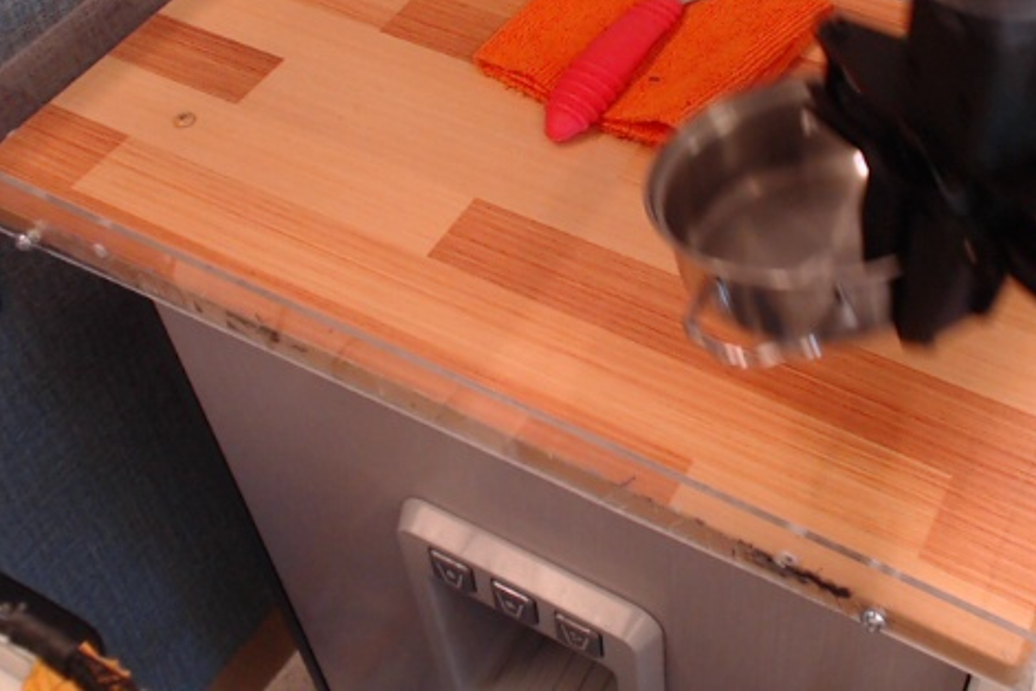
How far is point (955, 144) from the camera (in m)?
0.302
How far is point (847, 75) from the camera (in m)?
0.356
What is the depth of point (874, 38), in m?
0.338
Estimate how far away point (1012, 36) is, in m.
0.283
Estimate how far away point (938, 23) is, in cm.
29.3
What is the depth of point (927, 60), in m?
0.301
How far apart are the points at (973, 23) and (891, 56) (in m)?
0.050
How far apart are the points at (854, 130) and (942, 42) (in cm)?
5.7
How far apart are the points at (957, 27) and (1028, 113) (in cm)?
3.1
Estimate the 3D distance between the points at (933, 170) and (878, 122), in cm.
2.2
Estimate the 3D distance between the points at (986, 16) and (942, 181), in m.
0.061
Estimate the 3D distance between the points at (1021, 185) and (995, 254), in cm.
2.5
